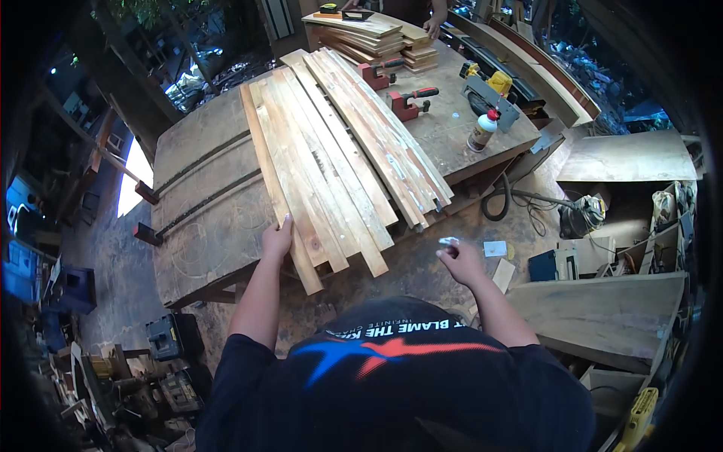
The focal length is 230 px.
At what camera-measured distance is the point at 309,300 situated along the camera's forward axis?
1424mm

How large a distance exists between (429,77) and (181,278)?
4.484 feet

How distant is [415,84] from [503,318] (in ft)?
3.196

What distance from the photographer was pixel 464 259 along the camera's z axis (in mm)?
499

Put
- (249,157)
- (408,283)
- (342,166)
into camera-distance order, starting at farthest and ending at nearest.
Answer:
1. (408,283)
2. (249,157)
3. (342,166)

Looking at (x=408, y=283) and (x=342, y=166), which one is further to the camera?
(x=408, y=283)

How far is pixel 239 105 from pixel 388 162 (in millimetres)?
827

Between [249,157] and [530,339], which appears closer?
[530,339]

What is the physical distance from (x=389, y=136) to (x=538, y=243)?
68.08 inches

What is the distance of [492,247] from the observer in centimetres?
150.8

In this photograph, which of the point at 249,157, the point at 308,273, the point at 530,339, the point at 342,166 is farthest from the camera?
the point at 249,157

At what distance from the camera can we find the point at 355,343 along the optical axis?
10.64 inches

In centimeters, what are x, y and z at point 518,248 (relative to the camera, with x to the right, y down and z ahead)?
(128.9, 11.5, 151.2)

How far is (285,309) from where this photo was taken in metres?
1.473

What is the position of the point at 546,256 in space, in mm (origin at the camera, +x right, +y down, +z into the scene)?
(1388, 170, 1261)

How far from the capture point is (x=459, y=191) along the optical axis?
136.2 centimetres

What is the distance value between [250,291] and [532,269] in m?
1.917

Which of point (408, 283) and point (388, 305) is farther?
point (408, 283)

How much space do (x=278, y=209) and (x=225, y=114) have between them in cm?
70.2

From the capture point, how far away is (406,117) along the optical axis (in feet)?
2.479

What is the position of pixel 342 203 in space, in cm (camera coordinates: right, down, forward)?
(-3.7, -8.1, 63.1)

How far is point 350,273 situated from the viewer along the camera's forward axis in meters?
1.451

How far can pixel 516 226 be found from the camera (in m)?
1.591
